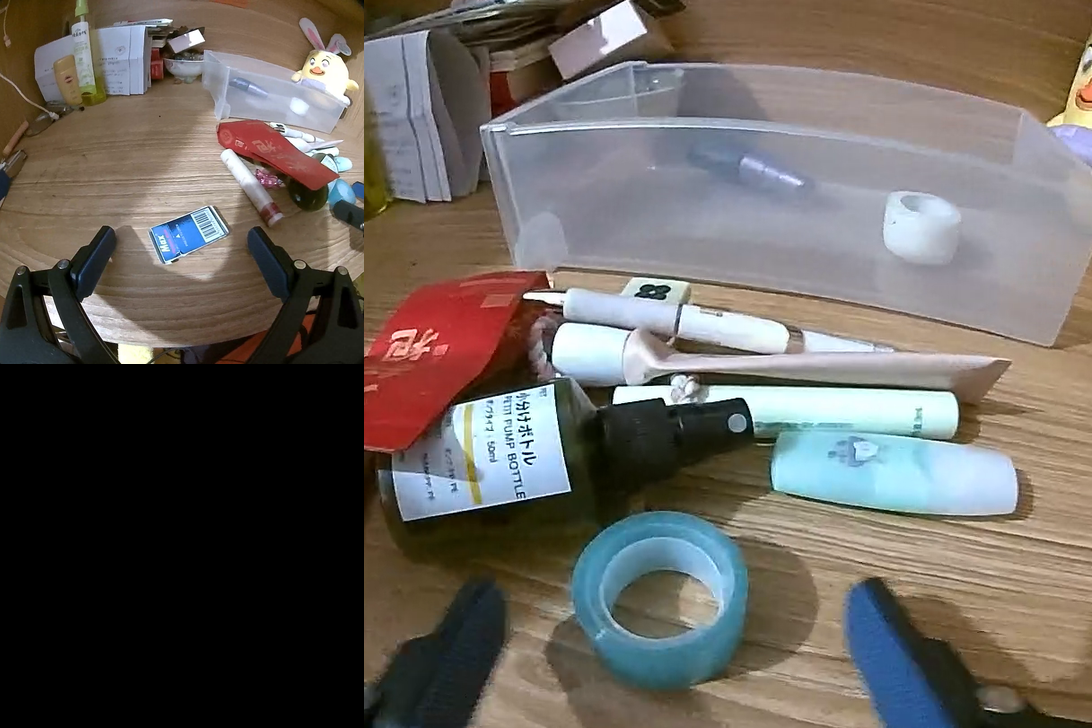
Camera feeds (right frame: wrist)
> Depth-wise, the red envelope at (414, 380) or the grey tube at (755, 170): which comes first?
the red envelope
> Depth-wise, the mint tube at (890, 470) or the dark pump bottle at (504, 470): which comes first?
the dark pump bottle
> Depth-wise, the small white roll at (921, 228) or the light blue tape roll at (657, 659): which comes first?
the light blue tape roll
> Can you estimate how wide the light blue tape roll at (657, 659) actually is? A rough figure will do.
4 cm
